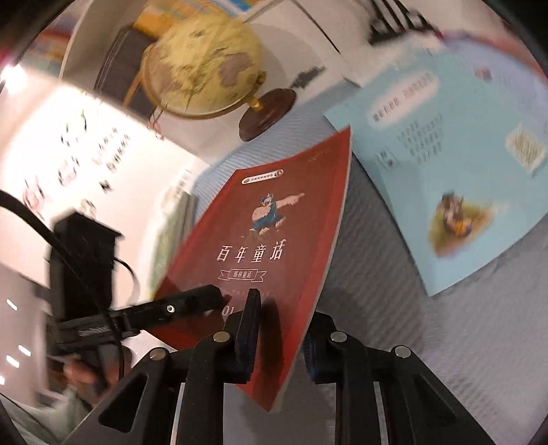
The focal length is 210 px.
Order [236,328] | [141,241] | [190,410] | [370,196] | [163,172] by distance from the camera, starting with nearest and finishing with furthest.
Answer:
1. [190,410]
2. [236,328]
3. [370,196]
4. [141,241]
5. [163,172]

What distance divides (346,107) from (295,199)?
5.43 inches

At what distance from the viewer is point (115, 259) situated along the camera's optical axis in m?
0.177

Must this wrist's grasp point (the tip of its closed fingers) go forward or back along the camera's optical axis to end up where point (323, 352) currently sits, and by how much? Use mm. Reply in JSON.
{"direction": "back", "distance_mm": 55}

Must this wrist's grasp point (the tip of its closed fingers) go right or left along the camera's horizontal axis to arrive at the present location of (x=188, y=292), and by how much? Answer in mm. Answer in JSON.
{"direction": "left", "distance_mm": 63}

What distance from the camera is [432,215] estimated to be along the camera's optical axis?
114mm

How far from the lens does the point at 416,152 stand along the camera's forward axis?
0.423 ft

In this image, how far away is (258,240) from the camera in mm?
170

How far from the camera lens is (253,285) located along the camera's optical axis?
142mm

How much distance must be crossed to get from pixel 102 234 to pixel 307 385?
0.227 m

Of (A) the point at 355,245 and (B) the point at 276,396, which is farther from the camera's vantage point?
(A) the point at 355,245

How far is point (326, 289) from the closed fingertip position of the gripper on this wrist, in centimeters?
4.6

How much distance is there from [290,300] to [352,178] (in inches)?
4.79

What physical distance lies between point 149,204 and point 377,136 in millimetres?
1762

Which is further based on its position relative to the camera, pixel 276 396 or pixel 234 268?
pixel 234 268

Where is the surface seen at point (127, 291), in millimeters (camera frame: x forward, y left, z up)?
(1224, 1070, -347)

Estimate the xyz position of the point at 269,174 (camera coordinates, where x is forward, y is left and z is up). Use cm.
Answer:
(23.2, 0.9, 7.7)

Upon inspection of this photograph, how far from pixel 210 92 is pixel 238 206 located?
184 millimetres

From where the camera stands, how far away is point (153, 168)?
1.569 metres

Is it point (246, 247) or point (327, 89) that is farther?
point (327, 89)

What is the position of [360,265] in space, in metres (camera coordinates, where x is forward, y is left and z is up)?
(0.145, -0.061, -0.016)

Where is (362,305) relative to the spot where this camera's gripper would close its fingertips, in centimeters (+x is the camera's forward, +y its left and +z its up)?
(0.5, -5.8, -0.7)

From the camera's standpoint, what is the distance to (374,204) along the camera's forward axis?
15.2cm

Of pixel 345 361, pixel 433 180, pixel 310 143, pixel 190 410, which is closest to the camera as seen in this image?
pixel 190 410

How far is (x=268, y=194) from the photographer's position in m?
0.205

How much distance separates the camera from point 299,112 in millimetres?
271

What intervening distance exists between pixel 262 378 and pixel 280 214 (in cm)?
12.3
